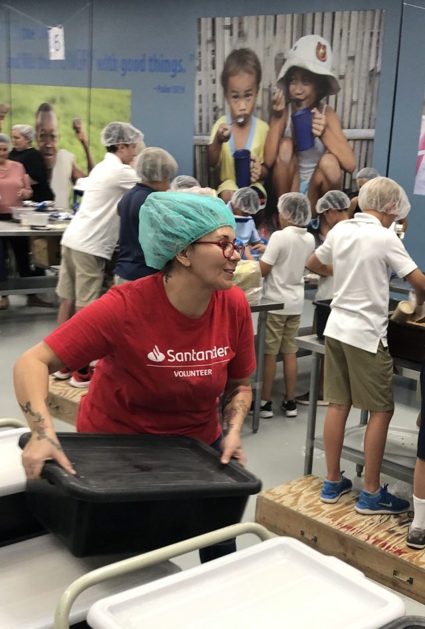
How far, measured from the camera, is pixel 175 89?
8.44 m

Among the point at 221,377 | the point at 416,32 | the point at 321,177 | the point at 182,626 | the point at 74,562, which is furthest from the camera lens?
the point at 321,177

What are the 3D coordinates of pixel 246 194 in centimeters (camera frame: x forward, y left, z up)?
(472, -24, 84)

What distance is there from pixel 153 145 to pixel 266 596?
8.06 metres

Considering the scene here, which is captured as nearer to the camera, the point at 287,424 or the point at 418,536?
the point at 418,536

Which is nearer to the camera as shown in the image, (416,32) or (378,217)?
(378,217)

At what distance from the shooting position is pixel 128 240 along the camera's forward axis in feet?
13.0

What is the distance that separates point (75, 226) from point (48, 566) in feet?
11.0

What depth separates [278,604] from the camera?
46.3 inches

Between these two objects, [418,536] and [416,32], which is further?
[416,32]

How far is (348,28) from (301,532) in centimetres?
544

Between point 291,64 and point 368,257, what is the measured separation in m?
5.09

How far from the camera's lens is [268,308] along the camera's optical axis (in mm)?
4078

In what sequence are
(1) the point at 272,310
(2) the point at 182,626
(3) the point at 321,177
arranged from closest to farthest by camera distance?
(2) the point at 182,626
(1) the point at 272,310
(3) the point at 321,177

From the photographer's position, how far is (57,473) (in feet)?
4.34

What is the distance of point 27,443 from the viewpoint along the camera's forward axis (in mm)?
1428

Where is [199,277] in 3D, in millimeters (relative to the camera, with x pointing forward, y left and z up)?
(1710, 33, 93)

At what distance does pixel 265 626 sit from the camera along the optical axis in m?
1.12

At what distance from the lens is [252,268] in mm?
4000

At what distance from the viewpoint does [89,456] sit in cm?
148

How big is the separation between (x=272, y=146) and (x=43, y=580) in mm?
6762

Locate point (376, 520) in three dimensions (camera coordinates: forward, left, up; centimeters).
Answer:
(289, -70, -88)

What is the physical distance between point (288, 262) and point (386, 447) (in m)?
1.39
